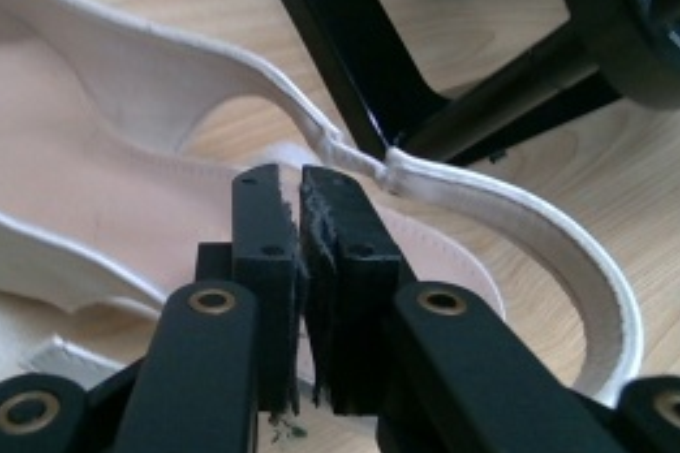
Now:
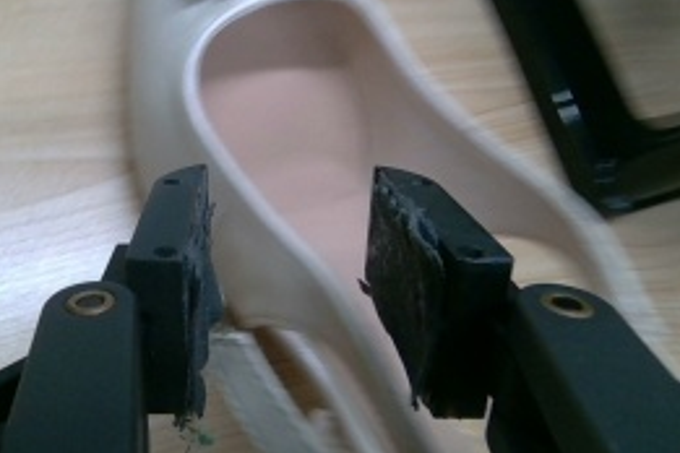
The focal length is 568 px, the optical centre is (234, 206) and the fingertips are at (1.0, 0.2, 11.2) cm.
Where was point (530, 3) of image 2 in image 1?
out of view
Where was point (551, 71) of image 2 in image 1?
[342, 55]
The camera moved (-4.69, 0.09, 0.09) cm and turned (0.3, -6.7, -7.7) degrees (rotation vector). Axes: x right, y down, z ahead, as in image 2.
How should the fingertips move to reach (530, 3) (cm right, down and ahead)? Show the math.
Same point in image 1: out of view, so can't triangulate
Estimated depth: about 22.7 cm
Right of the camera = (x - centre x) * depth / focal length = (530 - 234) * 22.7 / 568 = 11.8 cm
Down from the camera = (y - centre y) * depth / focal length = (3 - 206) * 22.7 / 568 = -8.1 cm
Offset = (right, down, depth) - fingertips = (11.8, -8.1, 22.7) - (1.0, 0.2, 11.2) = (10.8, -8.3, 11.5) cm
Between the fingers? no
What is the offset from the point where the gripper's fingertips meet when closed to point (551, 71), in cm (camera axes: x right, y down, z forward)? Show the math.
Same point in image 1: (342, 55)
Lens distortion: small
With the camera's turn undone = (342, 55) rotated by (-0.3, 6.7, 7.7) degrees = (432, 74)
Shift in x = 432 - 551 = -119 px
Pixels from centre = 432 - 234 = 198 px
Depth = (focal length * move right - pixels from centre * move ahead) / shift = (568 * (-4.69) - 198 * 0.09) / (-119) = (-2663.92 - 17.82) / (-119) = -2681.74 / (-119) = 22.5 cm
Right of the camera = (x - centre x) * depth / focal length = (551 - 234) * 22.5 / 568 = 12.6 cm
Down from the camera = (y - centre y) * depth / focal length = (71 - 206) * 22.5 / 568 = -5.3 cm
Offset = (right, down, depth) - fingertips = (12.6, -5.3, 22.5) - (1.0, 0.2, 11.2) = (11.6, -5.5, 11.3) cm
Between the fingers? no
